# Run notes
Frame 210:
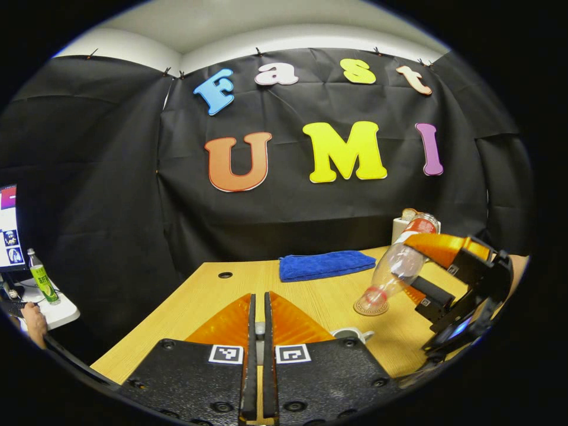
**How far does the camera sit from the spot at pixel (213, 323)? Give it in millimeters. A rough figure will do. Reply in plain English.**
About 91 millimeters.

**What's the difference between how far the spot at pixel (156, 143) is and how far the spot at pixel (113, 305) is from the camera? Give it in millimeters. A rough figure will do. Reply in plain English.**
By about 304 millimeters.

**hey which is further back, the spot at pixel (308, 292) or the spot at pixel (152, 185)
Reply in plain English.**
The farther one is the spot at pixel (152, 185).

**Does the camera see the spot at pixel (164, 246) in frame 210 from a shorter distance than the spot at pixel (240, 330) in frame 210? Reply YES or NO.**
NO

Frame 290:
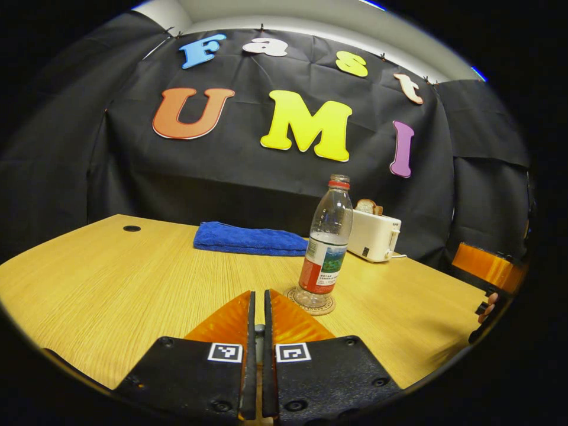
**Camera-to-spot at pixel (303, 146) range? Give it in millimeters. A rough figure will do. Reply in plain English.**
The camera is 625 millimeters from the spot at pixel (303, 146).

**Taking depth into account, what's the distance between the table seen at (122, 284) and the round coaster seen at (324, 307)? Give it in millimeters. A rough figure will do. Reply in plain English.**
It's about 299 millimeters.

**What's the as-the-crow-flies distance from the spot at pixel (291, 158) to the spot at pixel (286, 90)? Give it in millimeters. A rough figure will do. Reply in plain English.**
Close to 338 millimeters.

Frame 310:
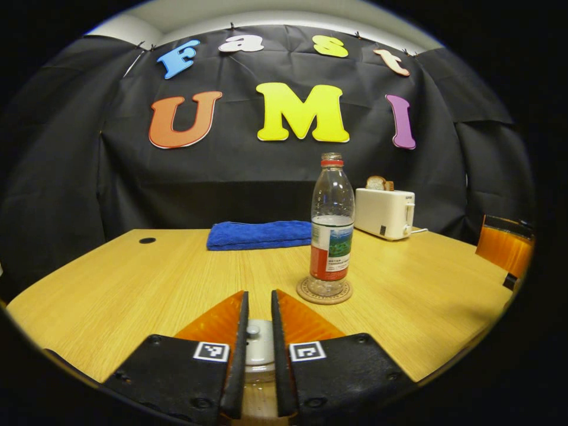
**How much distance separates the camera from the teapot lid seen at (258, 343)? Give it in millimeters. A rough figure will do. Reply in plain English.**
Maybe 78 millimeters.

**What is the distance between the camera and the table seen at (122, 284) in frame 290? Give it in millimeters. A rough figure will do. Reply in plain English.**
About 177 millimeters from the camera.

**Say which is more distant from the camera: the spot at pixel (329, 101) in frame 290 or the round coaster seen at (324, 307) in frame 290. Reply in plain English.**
I think the spot at pixel (329, 101) in frame 290.

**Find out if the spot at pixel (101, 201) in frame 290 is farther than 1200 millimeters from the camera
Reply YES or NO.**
NO

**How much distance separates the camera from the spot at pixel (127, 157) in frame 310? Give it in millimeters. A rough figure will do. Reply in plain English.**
Maybe 512 millimeters.

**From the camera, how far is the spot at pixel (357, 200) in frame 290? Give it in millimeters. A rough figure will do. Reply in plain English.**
Around 688 millimeters.

